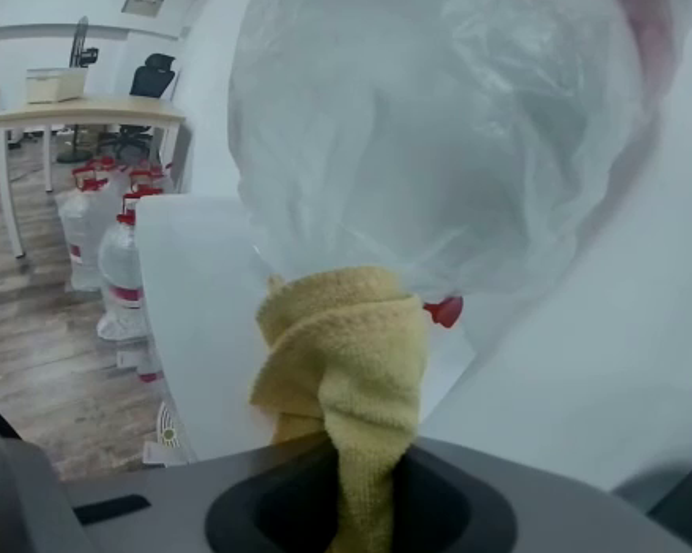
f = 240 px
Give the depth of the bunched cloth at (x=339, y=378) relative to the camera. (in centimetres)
Approximately 8.2 cm.
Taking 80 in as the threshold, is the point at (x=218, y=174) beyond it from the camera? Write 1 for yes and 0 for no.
0
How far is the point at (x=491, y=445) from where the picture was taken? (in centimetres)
Somewhere near 23.6 cm.
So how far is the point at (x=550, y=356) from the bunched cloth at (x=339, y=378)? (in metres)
About 0.258 m apart.
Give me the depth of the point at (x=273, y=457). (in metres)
Roughly 0.067 m from the viewpoint.
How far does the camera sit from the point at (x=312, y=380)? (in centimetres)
The camera is 8.8 cm from the point at (x=312, y=380).
